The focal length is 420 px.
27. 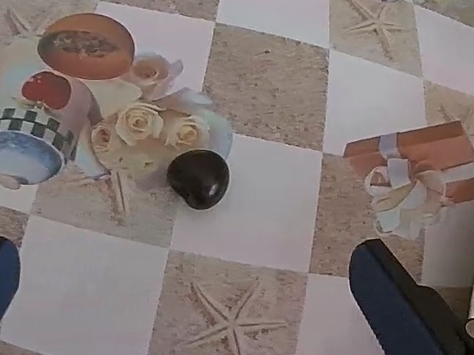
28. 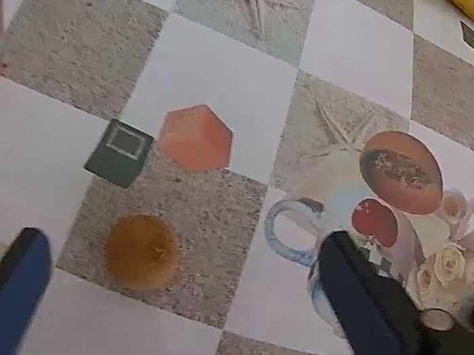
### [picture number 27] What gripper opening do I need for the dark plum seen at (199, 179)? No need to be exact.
3 cm

